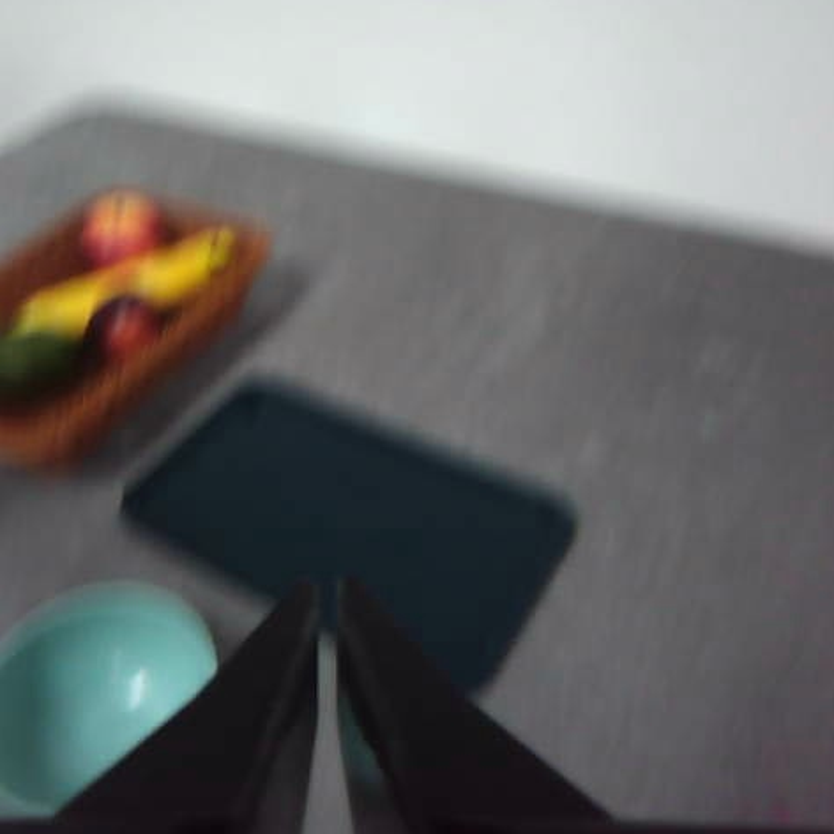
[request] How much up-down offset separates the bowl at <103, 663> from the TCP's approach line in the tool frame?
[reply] Down by 21.5 centimeters.
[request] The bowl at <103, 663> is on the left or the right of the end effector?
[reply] Left.
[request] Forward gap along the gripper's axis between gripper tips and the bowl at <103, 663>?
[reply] Roughly 25.5 centimeters.
